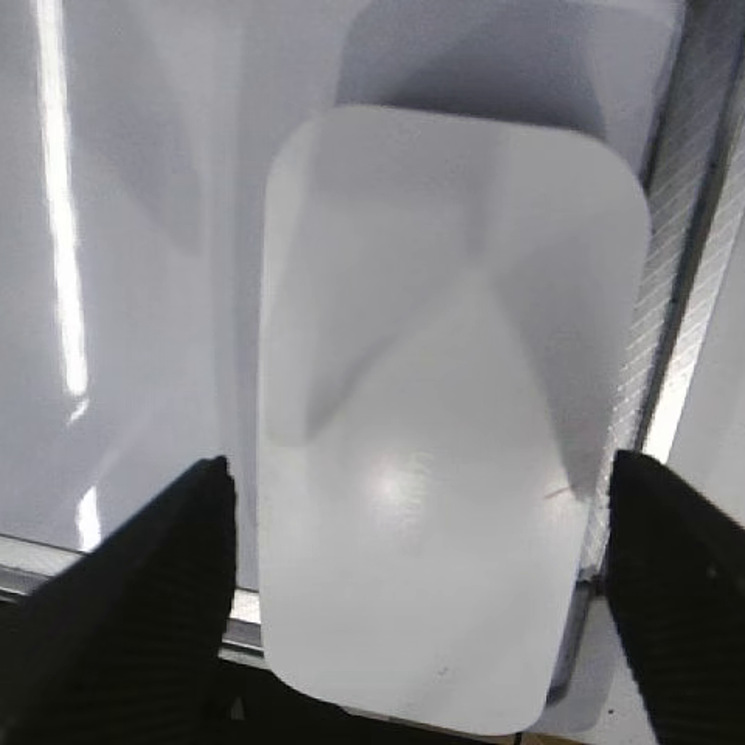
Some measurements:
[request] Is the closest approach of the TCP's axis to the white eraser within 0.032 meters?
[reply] yes
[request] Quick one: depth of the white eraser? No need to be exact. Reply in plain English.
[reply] Around 0.13 meters.
